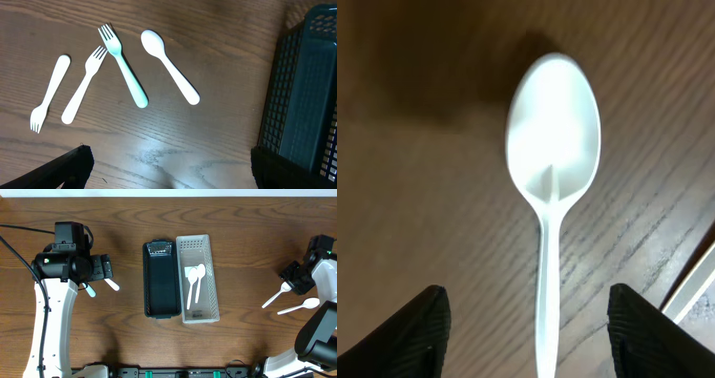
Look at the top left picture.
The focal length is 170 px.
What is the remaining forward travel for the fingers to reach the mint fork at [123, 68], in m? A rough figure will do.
0.23 meters
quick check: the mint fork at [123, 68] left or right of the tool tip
left
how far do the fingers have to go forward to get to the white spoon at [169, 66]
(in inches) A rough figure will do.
9 inches
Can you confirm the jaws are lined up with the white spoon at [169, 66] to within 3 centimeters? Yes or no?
yes
